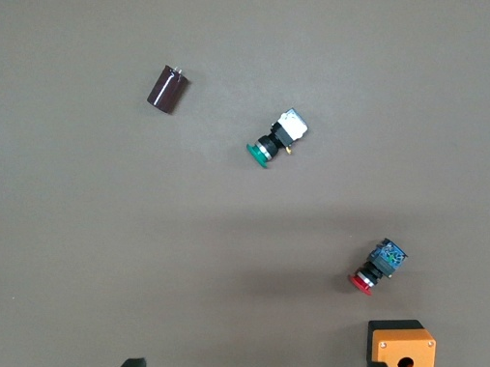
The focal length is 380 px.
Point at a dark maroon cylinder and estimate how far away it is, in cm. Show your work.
Position in the image: (171, 84)
Edges: (158, 108), (179, 70)
Span in pixels = √((179 − 158)² + (108 − 70)²) = 43 px
Physical span ≈ 5.3 cm
Distance = focal length × physical span ÷ span in pixels = 380 × 5.3 ÷ 43 = 46.8 cm
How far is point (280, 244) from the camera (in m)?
0.53
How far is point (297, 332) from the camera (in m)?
0.56
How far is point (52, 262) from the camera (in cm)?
53.6
